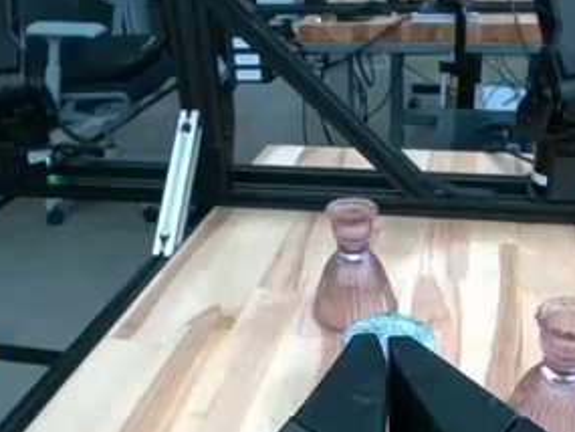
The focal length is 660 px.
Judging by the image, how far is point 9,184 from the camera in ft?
2.616

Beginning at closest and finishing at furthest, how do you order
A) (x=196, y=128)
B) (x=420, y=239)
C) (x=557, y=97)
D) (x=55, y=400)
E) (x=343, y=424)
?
(x=343, y=424), (x=55, y=400), (x=557, y=97), (x=420, y=239), (x=196, y=128)

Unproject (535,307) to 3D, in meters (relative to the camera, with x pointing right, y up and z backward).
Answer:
(0.197, -0.073, -0.505)

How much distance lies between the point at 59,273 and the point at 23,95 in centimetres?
177.1

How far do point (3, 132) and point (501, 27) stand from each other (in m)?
1.155

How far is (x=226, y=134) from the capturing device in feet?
2.289

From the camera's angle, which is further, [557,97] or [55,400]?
[557,97]

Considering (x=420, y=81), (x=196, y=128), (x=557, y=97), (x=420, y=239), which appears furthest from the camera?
(x=420, y=81)

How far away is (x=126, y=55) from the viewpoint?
8.534 ft

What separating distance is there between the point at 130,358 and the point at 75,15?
2548 millimetres

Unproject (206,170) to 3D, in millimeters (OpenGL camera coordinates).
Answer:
(-83, 47, -704)

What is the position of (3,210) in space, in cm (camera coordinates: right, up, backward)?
(-121.6, 1.6, -291.7)

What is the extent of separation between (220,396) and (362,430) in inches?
15.40

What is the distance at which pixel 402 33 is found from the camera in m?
1.605

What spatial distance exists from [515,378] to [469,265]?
152 mm

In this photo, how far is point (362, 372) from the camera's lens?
0.287ft

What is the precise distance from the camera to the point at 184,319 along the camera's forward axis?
0.532 meters

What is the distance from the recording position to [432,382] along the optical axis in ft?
0.275

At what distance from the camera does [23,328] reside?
2.099 m

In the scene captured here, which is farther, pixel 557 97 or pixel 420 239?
pixel 420 239

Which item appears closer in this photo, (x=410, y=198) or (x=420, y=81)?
(x=410, y=198)

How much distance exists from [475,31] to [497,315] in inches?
46.64

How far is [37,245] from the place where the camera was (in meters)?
2.598
